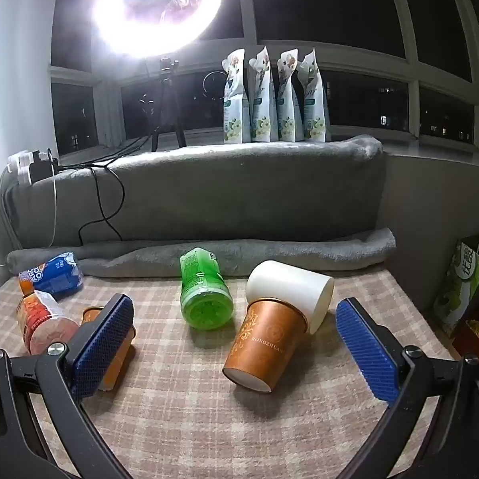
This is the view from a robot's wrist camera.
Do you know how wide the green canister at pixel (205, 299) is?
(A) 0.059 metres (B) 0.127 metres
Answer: (A)
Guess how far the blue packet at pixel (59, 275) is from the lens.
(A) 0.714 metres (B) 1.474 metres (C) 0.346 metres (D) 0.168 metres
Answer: (C)
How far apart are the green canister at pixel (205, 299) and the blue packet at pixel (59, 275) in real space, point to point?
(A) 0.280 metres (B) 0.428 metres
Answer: (A)
